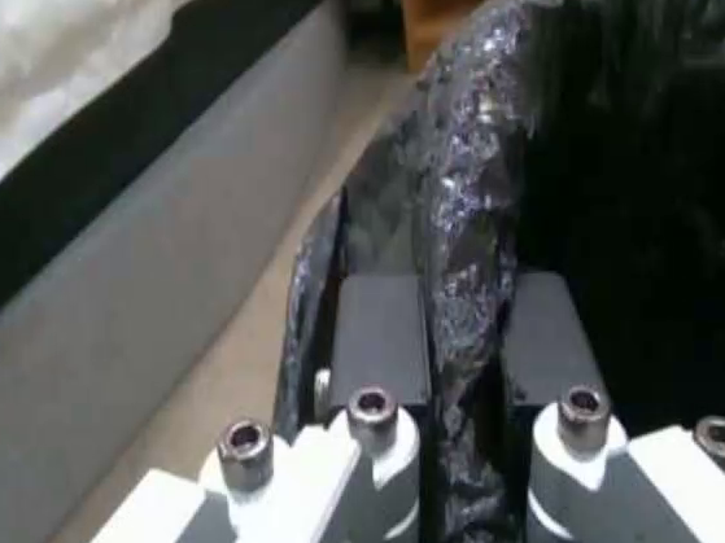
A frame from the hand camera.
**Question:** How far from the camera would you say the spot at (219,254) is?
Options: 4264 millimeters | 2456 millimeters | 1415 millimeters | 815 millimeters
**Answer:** 815 millimeters

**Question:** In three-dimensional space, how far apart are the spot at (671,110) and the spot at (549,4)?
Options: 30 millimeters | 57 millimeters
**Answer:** 57 millimeters

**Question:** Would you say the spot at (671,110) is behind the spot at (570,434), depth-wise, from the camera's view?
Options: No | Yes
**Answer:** Yes

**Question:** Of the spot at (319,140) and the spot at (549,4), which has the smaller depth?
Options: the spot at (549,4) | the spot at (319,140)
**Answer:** the spot at (549,4)

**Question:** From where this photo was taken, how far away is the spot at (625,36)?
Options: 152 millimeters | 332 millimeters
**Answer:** 152 millimeters

